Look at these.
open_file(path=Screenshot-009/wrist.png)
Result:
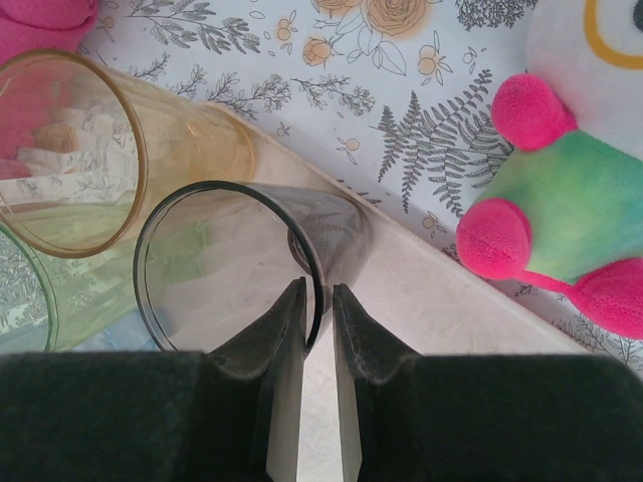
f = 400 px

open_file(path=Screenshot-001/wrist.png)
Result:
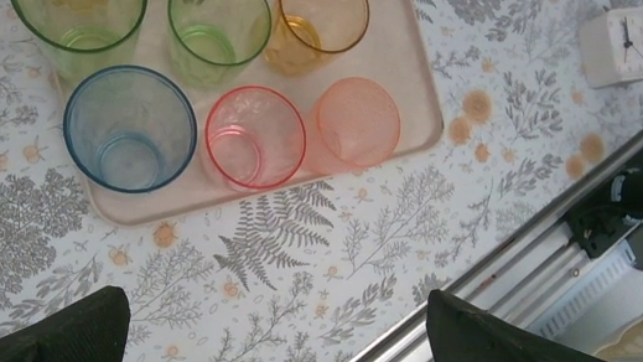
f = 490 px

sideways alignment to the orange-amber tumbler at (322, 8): 4.5 centimetres right.
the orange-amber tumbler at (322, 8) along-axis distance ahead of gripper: 41.0 centimetres.
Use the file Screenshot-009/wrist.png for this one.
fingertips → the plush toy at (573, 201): 13.1 centimetres.
